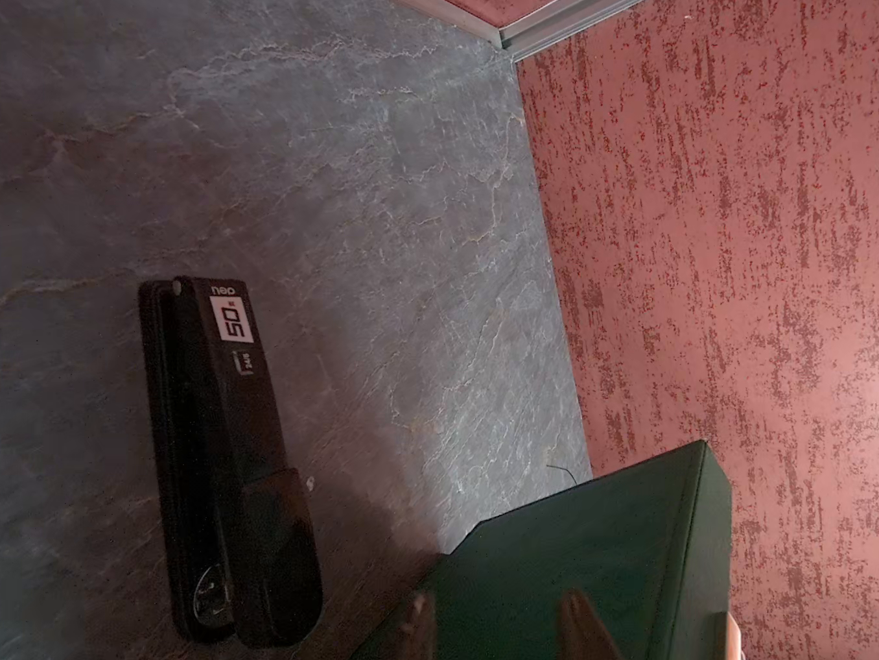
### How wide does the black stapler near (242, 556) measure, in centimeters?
about 5.6 centimeters

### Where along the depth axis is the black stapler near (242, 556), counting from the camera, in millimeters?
about 170 millimeters

